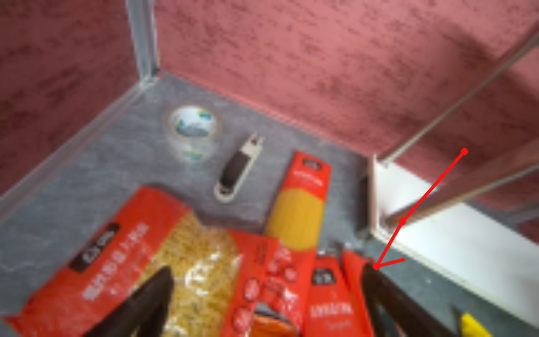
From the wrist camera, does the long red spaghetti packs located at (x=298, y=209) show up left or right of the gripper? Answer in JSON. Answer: {"estimate": "right"}
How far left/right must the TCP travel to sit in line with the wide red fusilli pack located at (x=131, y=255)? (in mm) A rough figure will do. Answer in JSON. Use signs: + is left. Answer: {"left_mm": 144}
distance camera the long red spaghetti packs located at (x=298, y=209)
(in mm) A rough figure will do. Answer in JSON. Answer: {"estimate_mm": 328}
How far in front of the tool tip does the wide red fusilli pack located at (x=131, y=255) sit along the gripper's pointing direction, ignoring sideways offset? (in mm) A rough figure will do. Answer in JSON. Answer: {"estimate_mm": 81}
